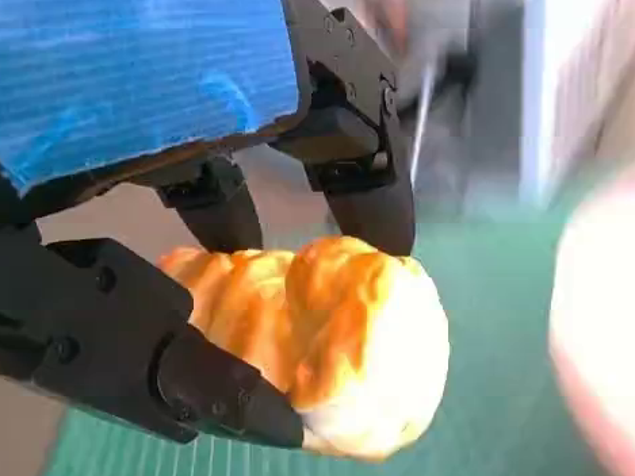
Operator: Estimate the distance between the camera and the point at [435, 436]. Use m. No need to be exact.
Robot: About 0.27 m
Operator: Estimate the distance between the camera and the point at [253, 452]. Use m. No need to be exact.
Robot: About 0.28 m
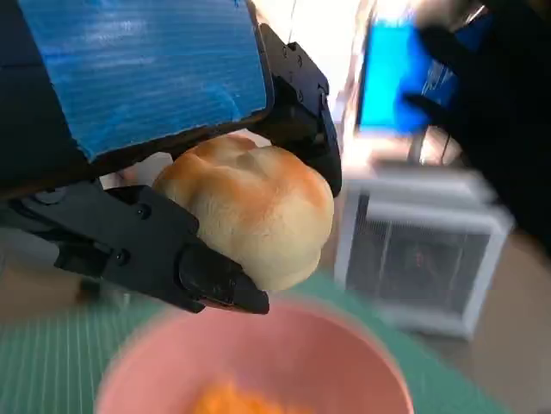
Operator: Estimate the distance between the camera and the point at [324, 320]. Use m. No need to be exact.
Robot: About 0.28 m
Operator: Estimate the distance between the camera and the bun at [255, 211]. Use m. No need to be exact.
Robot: About 0.11 m
